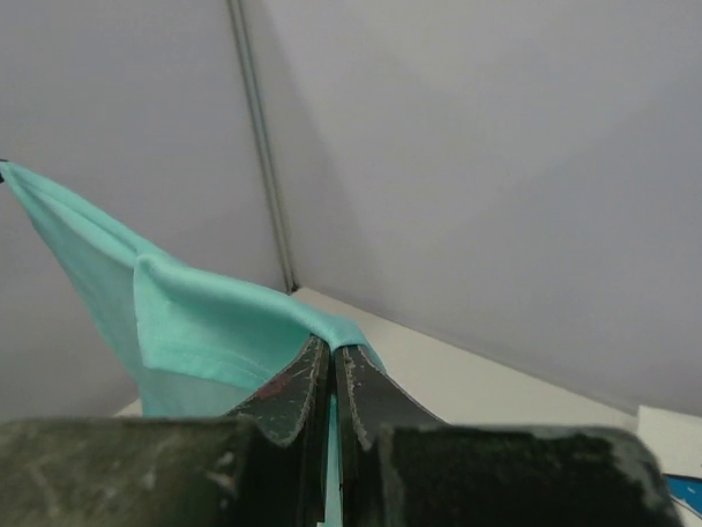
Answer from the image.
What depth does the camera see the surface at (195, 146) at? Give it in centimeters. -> 97.2
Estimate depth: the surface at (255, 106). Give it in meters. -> 1.051
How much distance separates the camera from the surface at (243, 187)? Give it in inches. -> 43.2
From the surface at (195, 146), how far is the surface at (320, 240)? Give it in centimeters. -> 36.8
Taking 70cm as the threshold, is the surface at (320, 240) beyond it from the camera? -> Yes.
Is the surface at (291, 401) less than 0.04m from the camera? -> No.
